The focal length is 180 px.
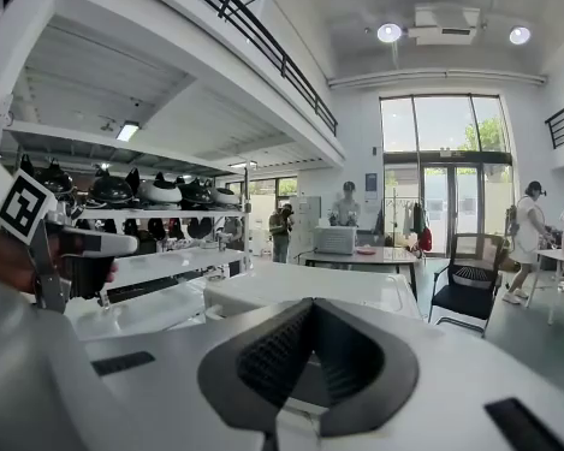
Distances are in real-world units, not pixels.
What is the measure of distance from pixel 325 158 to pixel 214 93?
2.650 m

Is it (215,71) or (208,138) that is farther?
(208,138)

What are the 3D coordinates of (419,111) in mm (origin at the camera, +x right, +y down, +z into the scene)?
(3639, -3136, 3542)

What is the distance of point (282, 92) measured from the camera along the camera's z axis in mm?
2031

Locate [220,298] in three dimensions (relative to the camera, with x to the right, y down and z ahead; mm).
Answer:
(-129, 152, 368)

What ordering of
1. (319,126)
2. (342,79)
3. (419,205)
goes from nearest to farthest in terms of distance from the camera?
(319,126) → (419,205) → (342,79)

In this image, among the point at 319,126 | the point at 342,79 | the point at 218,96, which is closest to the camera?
the point at 218,96

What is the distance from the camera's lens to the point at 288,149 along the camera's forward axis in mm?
4379

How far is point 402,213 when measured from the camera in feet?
12.838

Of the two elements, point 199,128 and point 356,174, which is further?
point 356,174

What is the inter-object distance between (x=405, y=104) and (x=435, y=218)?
3332mm

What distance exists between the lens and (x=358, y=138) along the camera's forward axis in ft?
14.332

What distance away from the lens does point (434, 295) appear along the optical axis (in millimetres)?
1269

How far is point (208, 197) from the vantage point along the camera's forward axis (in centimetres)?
163.5

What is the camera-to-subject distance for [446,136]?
10.550ft

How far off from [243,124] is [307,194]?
2.806 m

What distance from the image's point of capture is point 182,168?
1.775 metres

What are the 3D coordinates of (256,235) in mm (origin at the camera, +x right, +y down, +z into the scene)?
(-797, 303, 5788)

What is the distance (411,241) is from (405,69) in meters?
4.510

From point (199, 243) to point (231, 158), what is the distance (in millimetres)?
2955

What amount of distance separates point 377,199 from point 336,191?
1.125 m

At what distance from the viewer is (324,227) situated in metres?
1.903

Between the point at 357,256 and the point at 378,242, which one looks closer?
the point at 357,256
